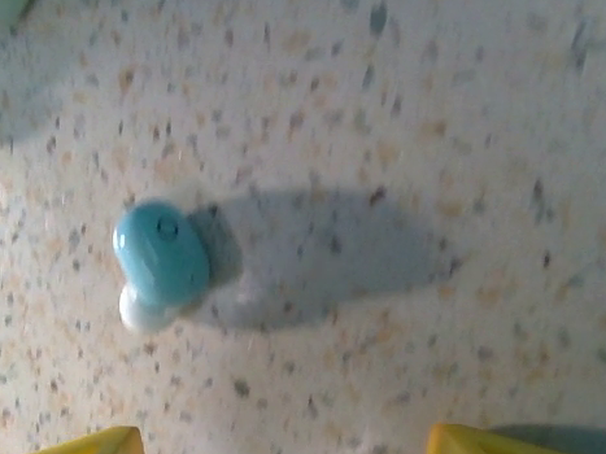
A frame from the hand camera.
Query: Guess how far the pale blue earbud seen at 161,262 is from the lens. Give it in millimetres.
Result: approximately 92 millimeters
Query: Find the depth of the surface at 162,279. Give it in millimetres.
Result: approximately 92 millimeters
Query: what's the gap in depth from the surface at 269,69 to the surface at 29,305
Give it in millimetres.
Result: approximately 25 millimeters
Query: Please tell me the depth of the surface at 110,170 as seen from the camera. Give it in millimetres.
Result: approximately 108 millimeters
Query: Tell me how far into the scene the surface at 457,365 sits, measured from the camera. Give it in millimetres.
Result: approximately 89 millimeters
